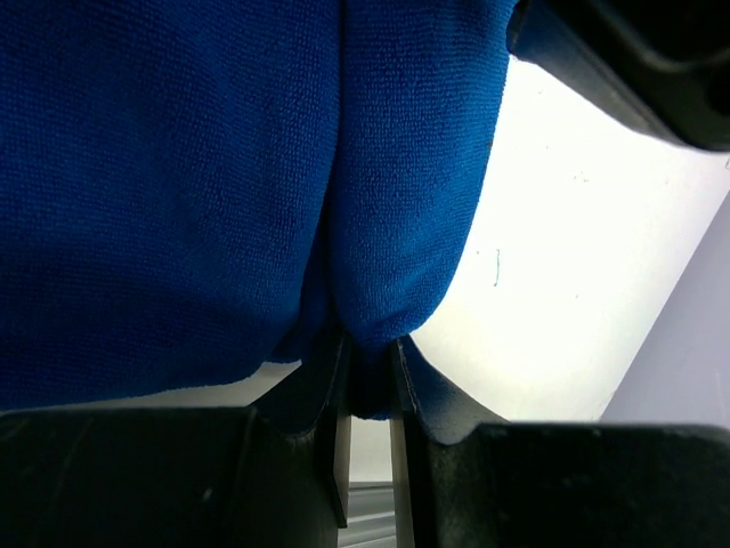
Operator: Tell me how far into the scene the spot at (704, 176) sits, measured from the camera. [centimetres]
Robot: Close to 46.7 centimetres.
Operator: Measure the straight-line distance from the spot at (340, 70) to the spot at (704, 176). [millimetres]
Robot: I'd say 511 millimetres.
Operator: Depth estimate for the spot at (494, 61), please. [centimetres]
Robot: The spot at (494, 61) sits about 11.4 centimetres away.
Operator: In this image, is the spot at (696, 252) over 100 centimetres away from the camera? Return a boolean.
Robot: False
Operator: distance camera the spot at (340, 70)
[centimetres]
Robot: That's 10.5 centimetres.
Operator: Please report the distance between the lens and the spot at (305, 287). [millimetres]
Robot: Roughly 136 millimetres.
